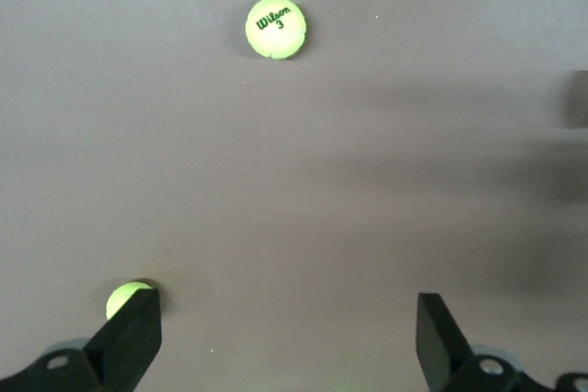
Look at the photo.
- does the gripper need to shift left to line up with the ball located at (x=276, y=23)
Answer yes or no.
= yes
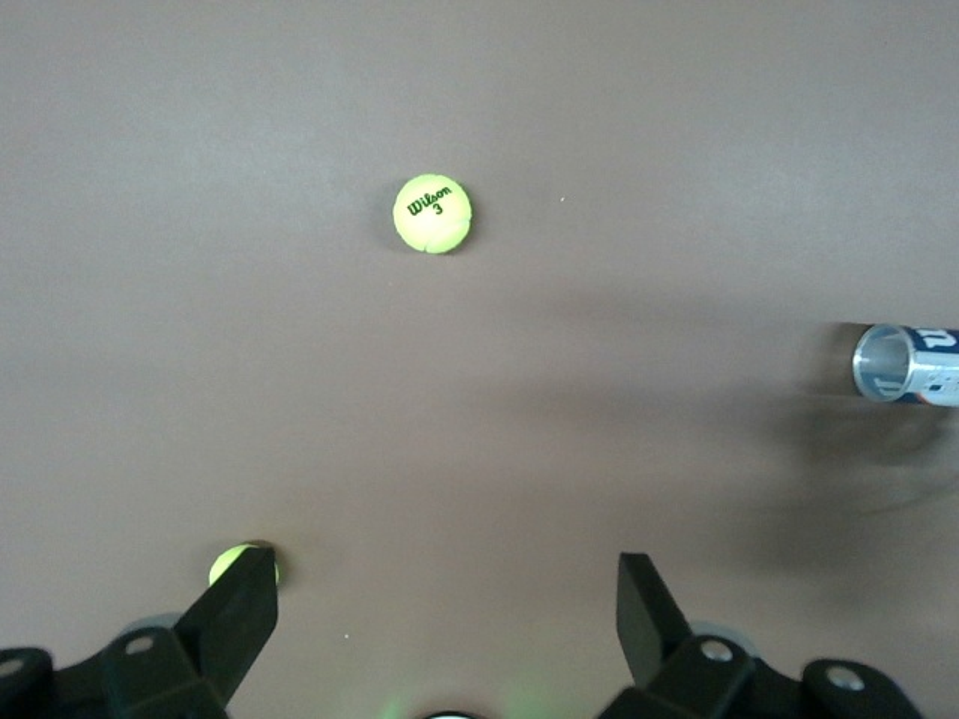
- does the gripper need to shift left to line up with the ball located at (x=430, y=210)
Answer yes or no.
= yes
